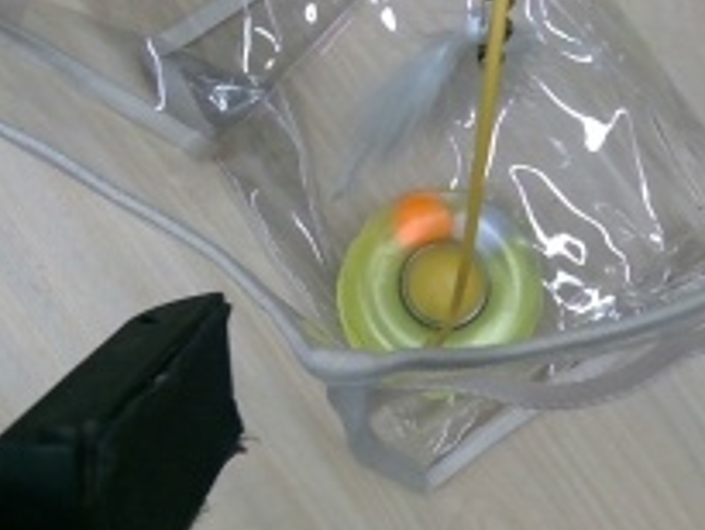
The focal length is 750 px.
Quick one: depth of the spot at [538, 111]?
The spot at [538, 111] is at a depth of 36.2 centimeters.

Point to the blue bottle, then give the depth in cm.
The camera can't see the blue bottle from here.

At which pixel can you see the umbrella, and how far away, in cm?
I can't tell, because I don't see any umbrella.

Which one is closer up, the spot at [280, 211] or the spot at [435, 314]?
In this photo, of the spot at [280, 211] and the spot at [435, 314], the one closer to the camera is the spot at [435, 314].

